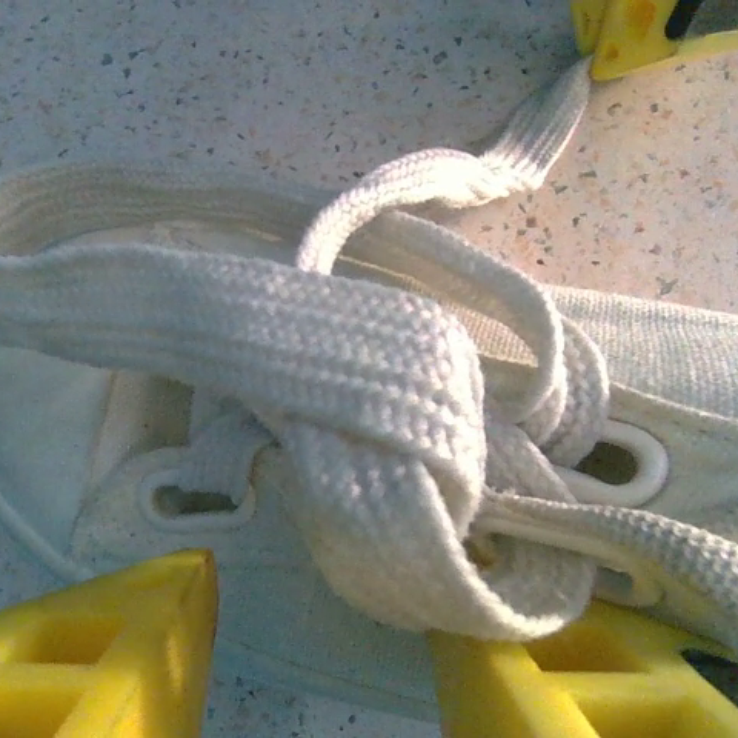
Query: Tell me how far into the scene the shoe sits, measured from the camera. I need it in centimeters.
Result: It's about 6.3 cm away.
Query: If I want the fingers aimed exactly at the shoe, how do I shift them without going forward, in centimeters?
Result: Translate 1.0 cm to the right and 3.8 cm up.
